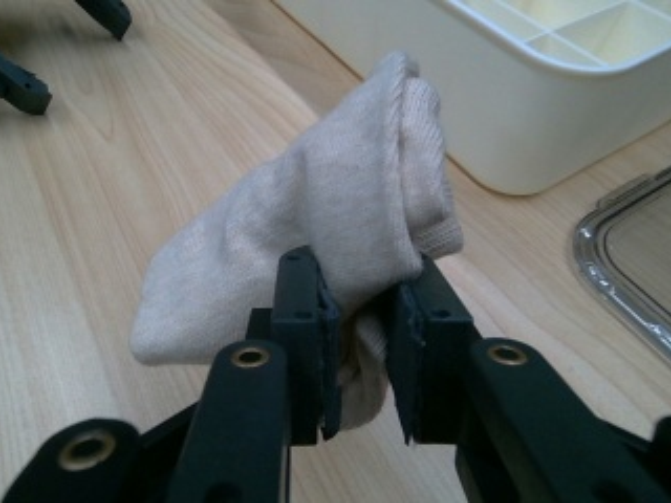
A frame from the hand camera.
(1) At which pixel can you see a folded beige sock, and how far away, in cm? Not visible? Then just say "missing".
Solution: (332,210), 8.8 centimeters
